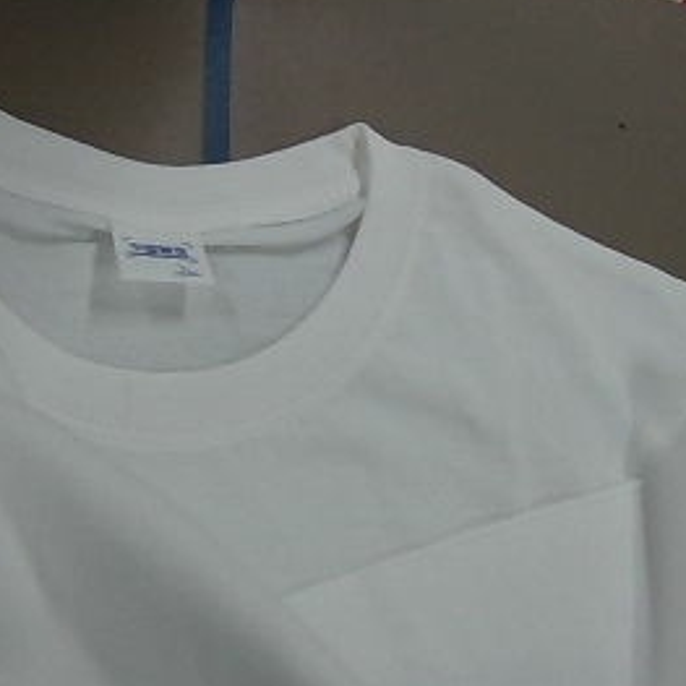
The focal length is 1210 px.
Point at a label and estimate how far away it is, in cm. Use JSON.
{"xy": [147, 256], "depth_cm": 38.8}
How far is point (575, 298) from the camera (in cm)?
47.0
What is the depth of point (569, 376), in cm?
45.2
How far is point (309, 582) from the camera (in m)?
0.372
